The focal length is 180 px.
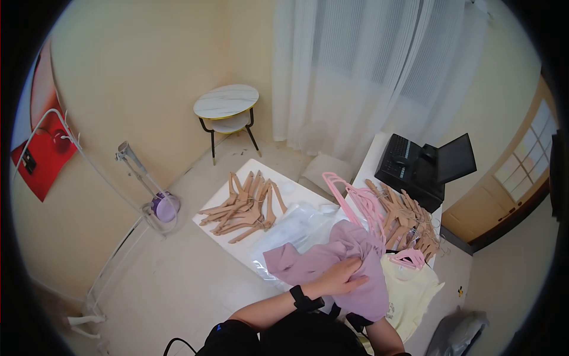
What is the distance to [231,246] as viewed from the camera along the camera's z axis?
29.30 inches

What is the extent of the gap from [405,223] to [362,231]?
36.1cm

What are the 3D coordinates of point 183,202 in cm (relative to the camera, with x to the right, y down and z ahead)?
(-91.5, 23.4, 142.0)

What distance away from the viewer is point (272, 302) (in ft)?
1.101

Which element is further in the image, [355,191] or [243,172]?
[243,172]

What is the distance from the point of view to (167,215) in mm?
1232

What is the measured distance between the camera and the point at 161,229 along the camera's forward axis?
1.206m

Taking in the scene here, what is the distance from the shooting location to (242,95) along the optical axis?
131.5cm

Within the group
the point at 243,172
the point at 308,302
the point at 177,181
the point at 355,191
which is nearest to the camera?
the point at 308,302

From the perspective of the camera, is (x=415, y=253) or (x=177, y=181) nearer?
(x=415, y=253)

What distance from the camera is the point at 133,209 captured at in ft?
3.825

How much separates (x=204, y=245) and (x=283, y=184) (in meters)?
0.829

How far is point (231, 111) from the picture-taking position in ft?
4.209

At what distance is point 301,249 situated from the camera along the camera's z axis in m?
0.700

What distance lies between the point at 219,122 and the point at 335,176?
110.7 cm

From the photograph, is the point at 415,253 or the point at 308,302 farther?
the point at 415,253

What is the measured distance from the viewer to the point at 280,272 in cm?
64.7

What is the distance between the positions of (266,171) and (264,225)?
301mm

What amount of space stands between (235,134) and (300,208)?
1.479 metres

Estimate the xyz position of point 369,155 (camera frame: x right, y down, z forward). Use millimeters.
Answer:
(477, -114, 970)

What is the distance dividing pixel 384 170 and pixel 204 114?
4.242 feet

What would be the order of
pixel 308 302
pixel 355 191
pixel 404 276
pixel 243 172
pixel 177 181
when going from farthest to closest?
1. pixel 177 181
2. pixel 243 172
3. pixel 355 191
4. pixel 404 276
5. pixel 308 302

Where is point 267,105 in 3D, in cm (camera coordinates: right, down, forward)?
(-20.0, -71.5, 174.6)
